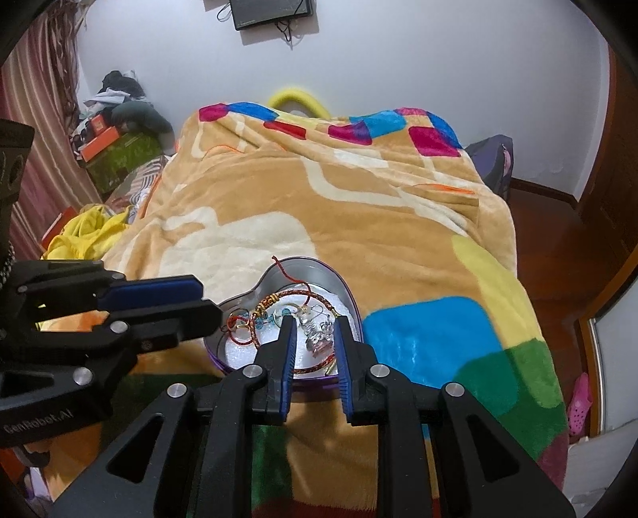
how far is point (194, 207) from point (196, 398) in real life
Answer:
The straight-line distance between point (196, 398) and point (194, 207) is 27 centimeters.
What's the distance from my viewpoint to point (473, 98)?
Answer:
From the lens, point (473, 98) is about 86 centimeters away.
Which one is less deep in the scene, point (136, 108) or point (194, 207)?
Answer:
Comparing point (136, 108) and point (194, 207), the smaller distance from the camera belongs to point (194, 207).
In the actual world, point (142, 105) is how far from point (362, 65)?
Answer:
The real-world distance between point (142, 105) and point (362, 65) is approximately 136 centimeters.
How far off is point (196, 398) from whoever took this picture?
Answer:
Point (196, 398) is at a depth of 7 centimeters.
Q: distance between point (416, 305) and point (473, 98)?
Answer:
The direct distance between point (416, 305) and point (473, 98) works out to 138 centimeters.
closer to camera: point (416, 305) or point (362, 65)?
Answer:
Of point (416, 305) and point (362, 65), the one in front from the camera's view is point (416, 305).
